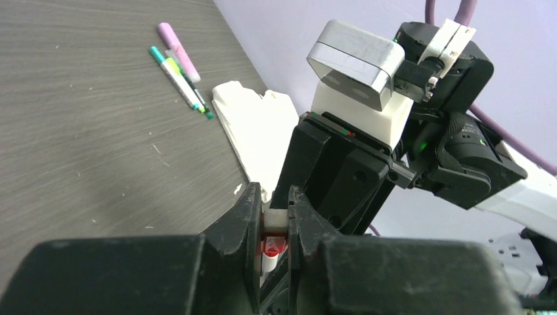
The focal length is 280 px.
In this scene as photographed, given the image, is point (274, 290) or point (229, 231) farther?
point (274, 290)

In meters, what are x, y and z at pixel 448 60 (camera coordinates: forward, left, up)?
(0.128, -0.077, 0.045)

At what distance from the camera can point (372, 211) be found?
0.196 meters

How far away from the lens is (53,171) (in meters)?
0.297

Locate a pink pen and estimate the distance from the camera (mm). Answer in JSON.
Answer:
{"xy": [178, 49], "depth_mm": 503}

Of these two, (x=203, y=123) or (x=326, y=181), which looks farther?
(x=203, y=123)

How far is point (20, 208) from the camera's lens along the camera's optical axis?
0.871 ft

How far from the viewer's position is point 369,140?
169 mm

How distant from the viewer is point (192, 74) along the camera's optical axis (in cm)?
50.5

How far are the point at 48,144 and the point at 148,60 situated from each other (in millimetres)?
218

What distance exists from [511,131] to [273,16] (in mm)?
563

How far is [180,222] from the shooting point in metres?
0.381

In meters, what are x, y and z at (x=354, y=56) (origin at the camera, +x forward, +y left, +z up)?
(0.131, -0.035, 0.047)

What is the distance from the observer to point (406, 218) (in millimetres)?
700

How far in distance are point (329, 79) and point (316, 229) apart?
0.095 metres

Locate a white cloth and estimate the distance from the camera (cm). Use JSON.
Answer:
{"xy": [253, 128], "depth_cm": 54.7}

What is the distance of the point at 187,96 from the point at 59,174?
0.231m

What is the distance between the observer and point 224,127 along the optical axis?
1.719ft

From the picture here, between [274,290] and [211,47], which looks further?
[211,47]
